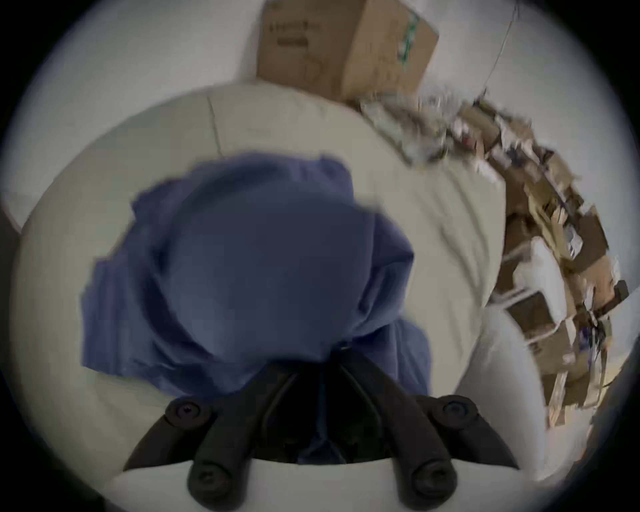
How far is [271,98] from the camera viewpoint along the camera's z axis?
0.385m

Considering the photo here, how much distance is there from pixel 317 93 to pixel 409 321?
0.690 metres

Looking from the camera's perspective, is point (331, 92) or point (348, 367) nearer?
point (348, 367)

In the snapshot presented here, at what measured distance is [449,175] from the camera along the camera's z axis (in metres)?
0.321

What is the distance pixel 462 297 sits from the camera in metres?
0.173

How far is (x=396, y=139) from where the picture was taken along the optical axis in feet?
1.096

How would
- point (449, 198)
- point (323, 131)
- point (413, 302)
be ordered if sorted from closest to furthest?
point (413, 302)
point (449, 198)
point (323, 131)

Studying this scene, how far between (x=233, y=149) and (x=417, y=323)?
0.321 metres

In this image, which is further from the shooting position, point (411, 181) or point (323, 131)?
point (323, 131)

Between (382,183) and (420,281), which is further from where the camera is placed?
(382,183)

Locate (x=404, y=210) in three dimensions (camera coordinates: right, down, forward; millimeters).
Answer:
(110, -61, 226)

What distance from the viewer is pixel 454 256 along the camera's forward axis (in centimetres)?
20.1

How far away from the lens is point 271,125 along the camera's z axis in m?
0.289

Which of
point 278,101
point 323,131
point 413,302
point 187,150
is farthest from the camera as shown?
point 278,101

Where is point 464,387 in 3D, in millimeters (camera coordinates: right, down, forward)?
(145, 131, 122)

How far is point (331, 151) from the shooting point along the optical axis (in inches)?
10.60

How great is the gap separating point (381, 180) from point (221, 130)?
0.290 metres

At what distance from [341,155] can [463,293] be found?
0.843 feet

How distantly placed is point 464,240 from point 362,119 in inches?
14.62

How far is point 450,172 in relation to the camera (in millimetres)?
329

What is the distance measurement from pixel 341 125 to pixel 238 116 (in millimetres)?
217

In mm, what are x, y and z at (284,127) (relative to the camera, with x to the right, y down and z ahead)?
(-65, -237, 291)

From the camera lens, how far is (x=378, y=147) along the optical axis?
312 mm
